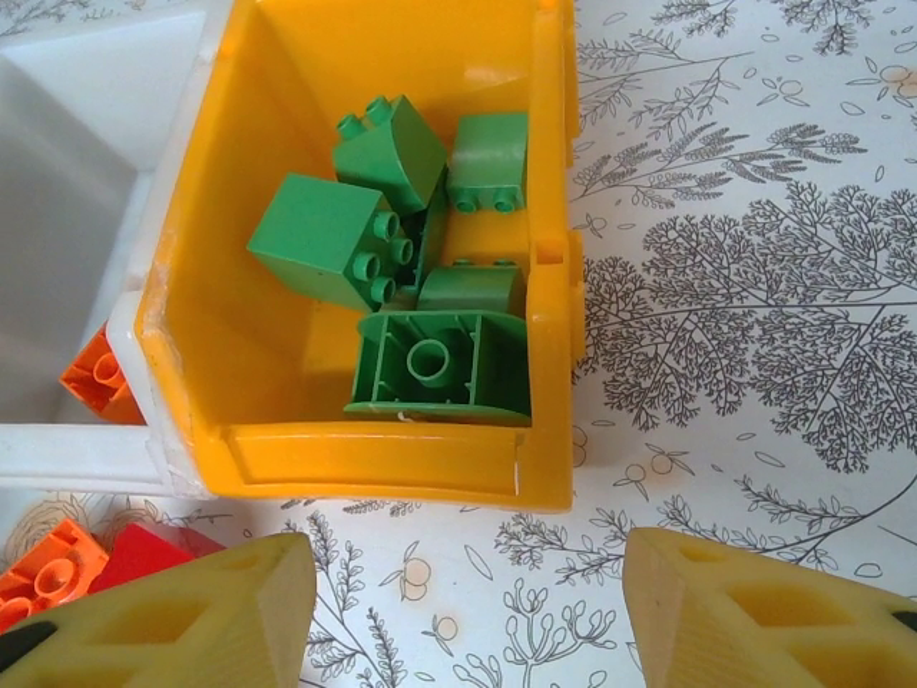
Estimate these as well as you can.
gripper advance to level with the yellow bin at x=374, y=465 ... 6.8 centimeters.
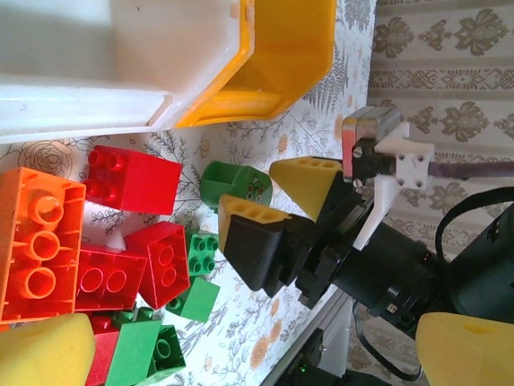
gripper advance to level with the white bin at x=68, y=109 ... 7.0 centimeters.
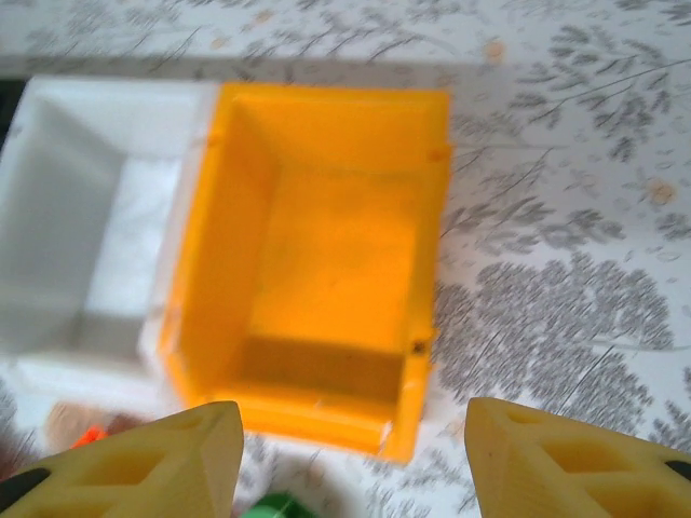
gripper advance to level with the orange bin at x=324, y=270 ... 17.1 centimeters.
